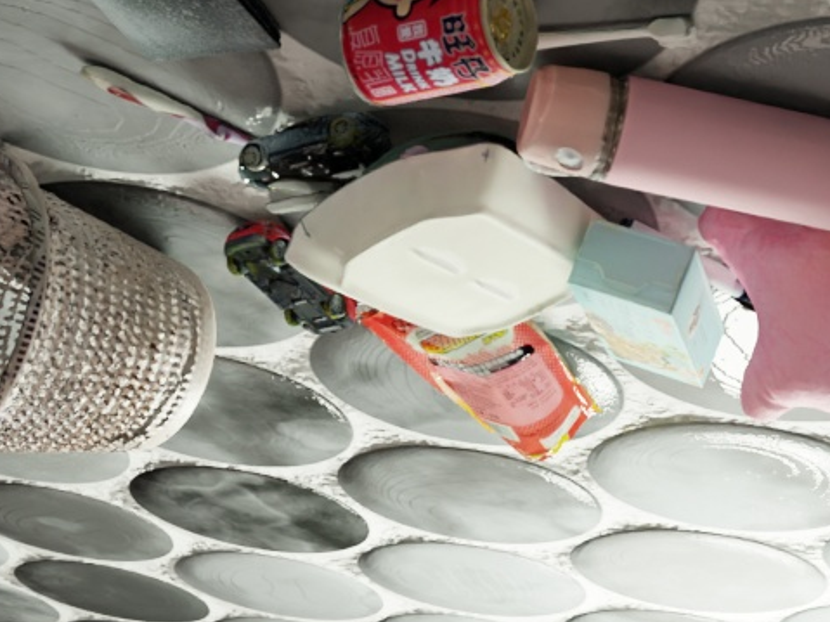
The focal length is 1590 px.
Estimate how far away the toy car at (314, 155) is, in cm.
102.8
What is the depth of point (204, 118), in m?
1.040
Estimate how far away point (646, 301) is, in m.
1.065
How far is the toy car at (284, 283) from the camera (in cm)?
118.1
